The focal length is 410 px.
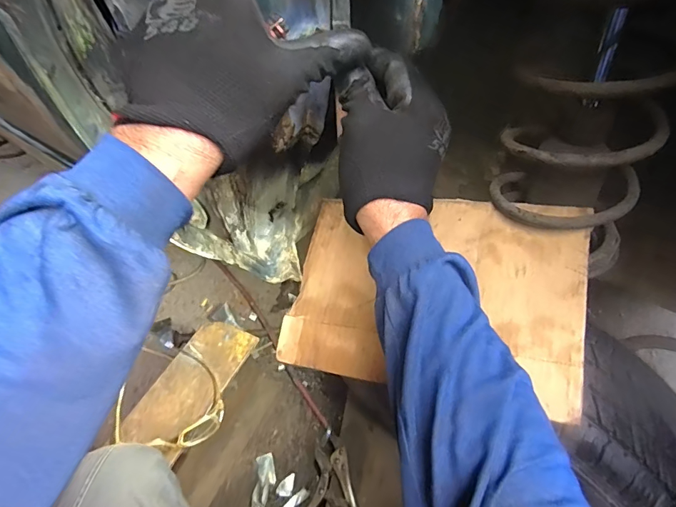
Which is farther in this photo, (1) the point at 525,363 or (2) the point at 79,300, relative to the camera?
(1) the point at 525,363

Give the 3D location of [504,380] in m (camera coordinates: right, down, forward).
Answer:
(0.107, 0.082, 0.254)

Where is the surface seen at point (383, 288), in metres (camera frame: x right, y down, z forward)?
(0.034, 0.026, 0.295)

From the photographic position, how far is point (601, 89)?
28.2 centimetres

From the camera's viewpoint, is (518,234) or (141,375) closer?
(518,234)

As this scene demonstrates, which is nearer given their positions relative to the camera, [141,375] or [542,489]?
[542,489]

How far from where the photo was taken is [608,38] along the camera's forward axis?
1.025 ft

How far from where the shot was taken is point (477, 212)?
0.417m

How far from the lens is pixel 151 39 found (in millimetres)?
262

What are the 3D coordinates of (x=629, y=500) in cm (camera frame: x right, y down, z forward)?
(27.7, 23.5, 36.2)

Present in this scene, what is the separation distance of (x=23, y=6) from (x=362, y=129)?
1.291ft

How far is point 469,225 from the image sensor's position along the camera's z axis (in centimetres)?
41.6

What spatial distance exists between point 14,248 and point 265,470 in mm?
818

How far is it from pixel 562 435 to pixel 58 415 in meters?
0.394

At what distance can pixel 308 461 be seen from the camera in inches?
35.96

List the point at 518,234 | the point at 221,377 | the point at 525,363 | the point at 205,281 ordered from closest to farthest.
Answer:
the point at 525,363 → the point at 518,234 → the point at 221,377 → the point at 205,281

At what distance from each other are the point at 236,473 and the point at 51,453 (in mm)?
759

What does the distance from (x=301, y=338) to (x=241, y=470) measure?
621 millimetres

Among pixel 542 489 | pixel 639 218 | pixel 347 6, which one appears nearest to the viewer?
pixel 542 489

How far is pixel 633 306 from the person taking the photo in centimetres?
111.3

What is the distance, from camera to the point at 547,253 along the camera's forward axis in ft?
1.230

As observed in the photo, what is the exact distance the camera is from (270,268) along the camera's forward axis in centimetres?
66.1

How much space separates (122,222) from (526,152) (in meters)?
0.309
